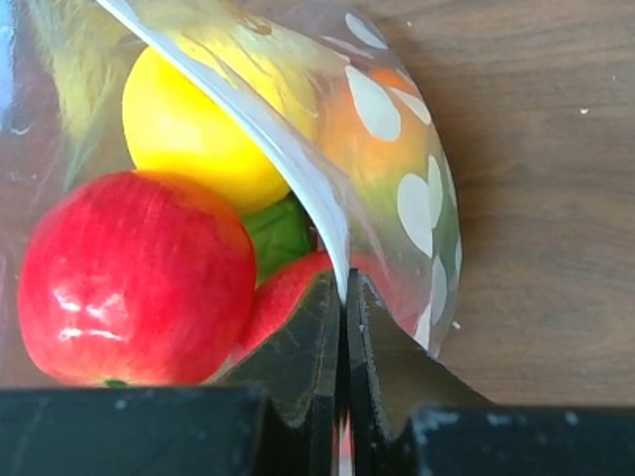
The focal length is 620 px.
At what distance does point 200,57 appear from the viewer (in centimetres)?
13.3

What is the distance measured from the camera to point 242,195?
0.227 meters

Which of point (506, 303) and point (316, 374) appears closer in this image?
point (316, 374)

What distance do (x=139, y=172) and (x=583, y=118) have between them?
8.73 inches

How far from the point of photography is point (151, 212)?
0.197 meters

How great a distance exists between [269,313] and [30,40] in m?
0.113

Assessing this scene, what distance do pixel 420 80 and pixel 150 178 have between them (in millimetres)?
188

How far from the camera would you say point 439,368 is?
0.288ft

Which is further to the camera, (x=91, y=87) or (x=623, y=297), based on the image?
(x=623, y=297)

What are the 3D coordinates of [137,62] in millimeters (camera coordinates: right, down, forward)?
(-63, -62, 217)

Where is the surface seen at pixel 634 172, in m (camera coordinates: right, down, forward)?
(0.160, -0.033, 0.301)

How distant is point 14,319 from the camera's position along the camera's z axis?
0.203 m

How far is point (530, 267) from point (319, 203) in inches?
9.26

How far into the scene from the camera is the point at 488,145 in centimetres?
33.1

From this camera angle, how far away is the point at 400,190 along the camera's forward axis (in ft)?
0.639

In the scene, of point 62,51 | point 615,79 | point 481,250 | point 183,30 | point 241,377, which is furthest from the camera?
point 481,250

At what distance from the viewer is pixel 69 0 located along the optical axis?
173mm

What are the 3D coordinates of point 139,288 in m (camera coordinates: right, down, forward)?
(-0.053, 0.015, 0.187)

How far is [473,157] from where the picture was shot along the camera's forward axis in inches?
13.19

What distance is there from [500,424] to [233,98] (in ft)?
0.357

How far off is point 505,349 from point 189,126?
22.7cm

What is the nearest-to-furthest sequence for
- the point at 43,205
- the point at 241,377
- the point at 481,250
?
the point at 241,377 < the point at 43,205 < the point at 481,250

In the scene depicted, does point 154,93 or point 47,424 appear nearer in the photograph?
point 47,424
